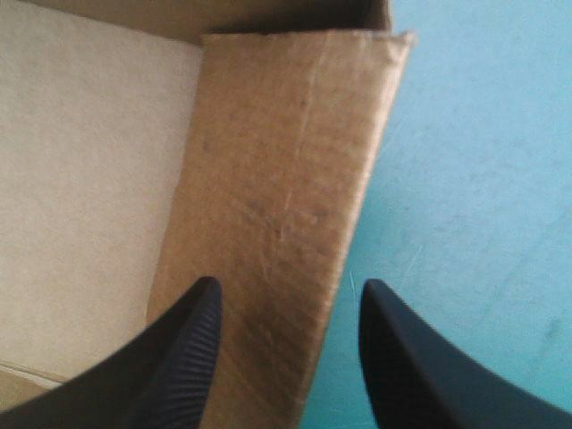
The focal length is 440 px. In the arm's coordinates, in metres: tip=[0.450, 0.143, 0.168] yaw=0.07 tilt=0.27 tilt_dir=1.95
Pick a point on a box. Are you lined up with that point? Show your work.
Box: pixel (116, 218)
Where the gripper would land: (289, 309)
Offset right in the picture ≈ -0.090 m
Offset up in the picture ≈ 0.008 m
Picture right, in the arm's axes = (cos(yaw), sin(yaw)) = (cos(0.07), sin(0.07)) = (0.998, 0.070)
Picture up, in the arm's axes = (-sin(yaw), cos(yaw)) = (-0.070, 0.998)
Move = offset right · picture right + offset up · picture up = -0.090 · (0.998, 0.070) + 0.008 · (-0.070, 0.998) = (-0.090, 0.002) m
Goal = tip + move = (0.450, 0.143) + (-0.090, 0.002) = (0.360, 0.145) m
Distance to move = √((-0.090)² + 0.002²) = 0.090 m
Lined up (within 0.02 m)? 0.090 ≥ 0.02, so no
